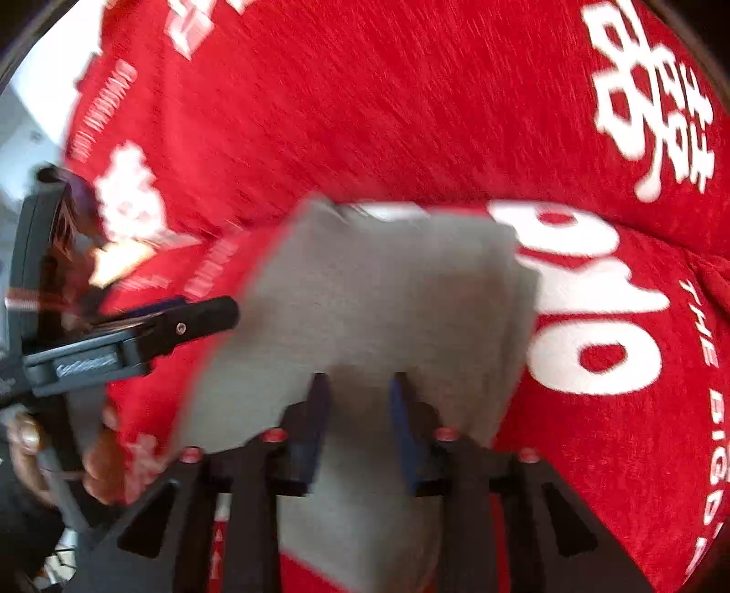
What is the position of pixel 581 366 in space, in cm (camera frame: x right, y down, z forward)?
(15.1, 3.6, 14.6)

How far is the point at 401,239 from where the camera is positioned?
0.699 feet

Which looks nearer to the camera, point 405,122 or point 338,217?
point 405,122

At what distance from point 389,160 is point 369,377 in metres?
0.200

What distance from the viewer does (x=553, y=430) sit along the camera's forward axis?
13.2cm

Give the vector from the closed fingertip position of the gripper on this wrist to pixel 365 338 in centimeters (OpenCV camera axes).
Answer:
(0.3, -2.1, 4.4)

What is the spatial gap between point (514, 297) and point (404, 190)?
0.159 m

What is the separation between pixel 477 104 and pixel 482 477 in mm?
242

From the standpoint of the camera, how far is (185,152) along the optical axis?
0.313m

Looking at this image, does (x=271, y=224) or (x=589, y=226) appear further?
(x=271, y=224)

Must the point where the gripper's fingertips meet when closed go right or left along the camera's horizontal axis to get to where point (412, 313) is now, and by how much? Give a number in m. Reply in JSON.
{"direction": "right", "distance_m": 0.032}

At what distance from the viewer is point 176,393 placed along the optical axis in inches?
10.29

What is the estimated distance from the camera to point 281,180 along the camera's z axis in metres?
0.297

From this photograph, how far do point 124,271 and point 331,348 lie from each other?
74.2 cm

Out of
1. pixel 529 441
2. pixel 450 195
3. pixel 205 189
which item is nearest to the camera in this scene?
pixel 529 441

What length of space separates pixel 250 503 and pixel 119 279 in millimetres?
819

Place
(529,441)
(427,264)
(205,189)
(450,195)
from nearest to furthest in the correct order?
(529,441)
(427,264)
(450,195)
(205,189)

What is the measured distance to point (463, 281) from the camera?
179 millimetres

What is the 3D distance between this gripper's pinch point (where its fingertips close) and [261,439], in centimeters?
6.0

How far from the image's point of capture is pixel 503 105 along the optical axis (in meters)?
0.156

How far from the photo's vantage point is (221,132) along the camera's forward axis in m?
0.256

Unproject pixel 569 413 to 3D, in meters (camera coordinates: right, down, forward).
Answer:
(0.132, 0.064, 0.133)

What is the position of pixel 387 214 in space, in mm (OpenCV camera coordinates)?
(30, -105, 288)

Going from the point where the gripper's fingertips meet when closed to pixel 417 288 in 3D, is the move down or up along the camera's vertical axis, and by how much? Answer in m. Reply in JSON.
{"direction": "up", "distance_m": 0.053}

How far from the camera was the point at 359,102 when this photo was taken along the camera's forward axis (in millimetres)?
197

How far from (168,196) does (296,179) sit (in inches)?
12.86

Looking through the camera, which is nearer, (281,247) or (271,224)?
(281,247)
